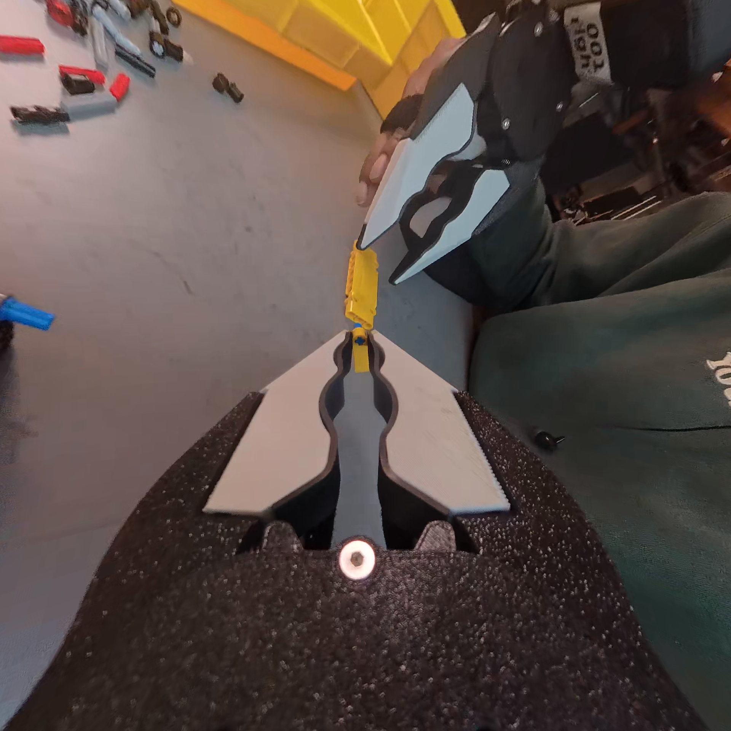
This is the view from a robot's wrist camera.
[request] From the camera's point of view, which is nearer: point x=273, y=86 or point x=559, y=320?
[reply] point x=273, y=86
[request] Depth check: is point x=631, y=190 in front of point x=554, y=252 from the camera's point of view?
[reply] no
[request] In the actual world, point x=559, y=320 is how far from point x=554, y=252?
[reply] approximately 122 millimetres
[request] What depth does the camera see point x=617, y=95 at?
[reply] approximately 4120 millimetres
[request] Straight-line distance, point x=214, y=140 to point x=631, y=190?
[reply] approximately 4734 millimetres
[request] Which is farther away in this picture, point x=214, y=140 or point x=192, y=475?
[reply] point x=214, y=140
